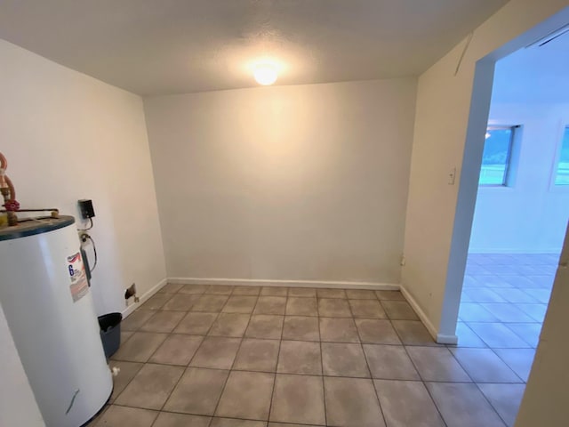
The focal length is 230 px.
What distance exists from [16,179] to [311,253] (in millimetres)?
2500

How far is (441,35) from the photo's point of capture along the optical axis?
1.53 meters

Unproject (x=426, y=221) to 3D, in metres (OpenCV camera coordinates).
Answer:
(1.29, 0.07, 2.14)

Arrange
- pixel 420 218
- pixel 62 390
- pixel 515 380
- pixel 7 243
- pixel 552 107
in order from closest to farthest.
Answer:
pixel 7 243 → pixel 62 390 → pixel 515 380 → pixel 420 218 → pixel 552 107

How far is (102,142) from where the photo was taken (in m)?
2.11

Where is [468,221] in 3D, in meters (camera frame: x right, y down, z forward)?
(1.34, 0.05, 1.71)

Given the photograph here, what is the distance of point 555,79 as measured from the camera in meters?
2.66

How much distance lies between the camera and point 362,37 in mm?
1537

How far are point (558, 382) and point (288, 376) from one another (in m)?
1.40

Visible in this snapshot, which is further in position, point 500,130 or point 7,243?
point 500,130

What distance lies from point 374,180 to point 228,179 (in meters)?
1.63

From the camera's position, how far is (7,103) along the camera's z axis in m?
1.44

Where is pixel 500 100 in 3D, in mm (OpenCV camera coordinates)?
(3148, -1655, 3432)

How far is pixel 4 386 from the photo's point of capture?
889 millimetres

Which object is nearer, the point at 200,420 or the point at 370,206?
the point at 200,420

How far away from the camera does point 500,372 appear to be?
164 cm

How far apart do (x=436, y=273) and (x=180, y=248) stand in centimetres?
276

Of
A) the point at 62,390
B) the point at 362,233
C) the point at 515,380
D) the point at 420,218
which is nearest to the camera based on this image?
the point at 62,390

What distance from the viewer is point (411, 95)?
7.63ft

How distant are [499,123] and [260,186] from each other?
3.75 meters

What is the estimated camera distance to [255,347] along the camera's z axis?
193 centimetres

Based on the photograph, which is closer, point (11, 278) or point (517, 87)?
point (11, 278)

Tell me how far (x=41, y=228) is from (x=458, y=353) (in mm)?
2803
